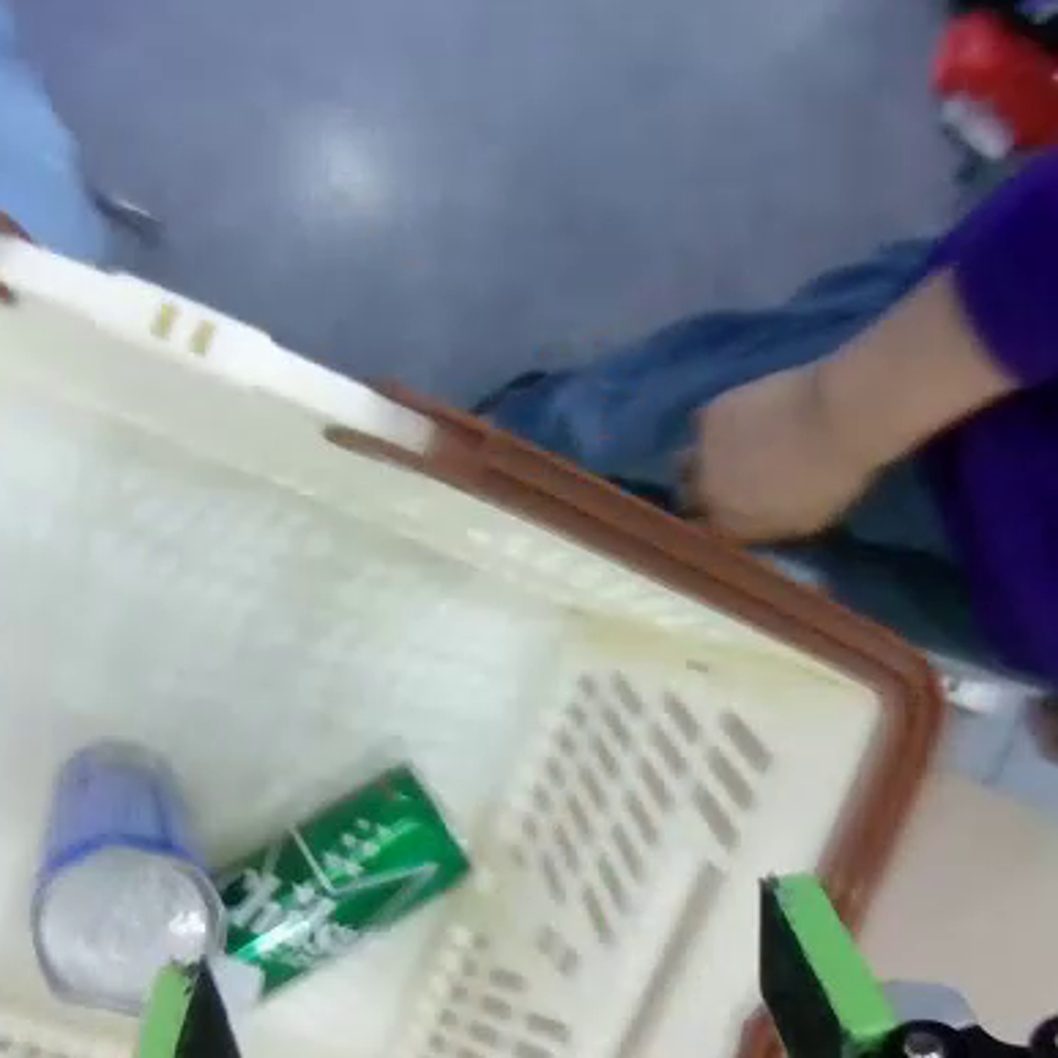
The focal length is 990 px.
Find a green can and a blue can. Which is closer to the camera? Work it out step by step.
Green can: pixel (348, 873), depth ≈ 35.5 cm
Blue can: pixel (118, 857), depth ≈ 24.2 cm
Compare the depths: 24.2 < 35.5
Closer: blue can
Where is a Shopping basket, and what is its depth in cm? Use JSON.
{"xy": [665, 534], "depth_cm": 19.5}
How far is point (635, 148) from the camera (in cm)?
120.8
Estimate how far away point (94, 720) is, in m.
0.358
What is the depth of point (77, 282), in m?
0.163
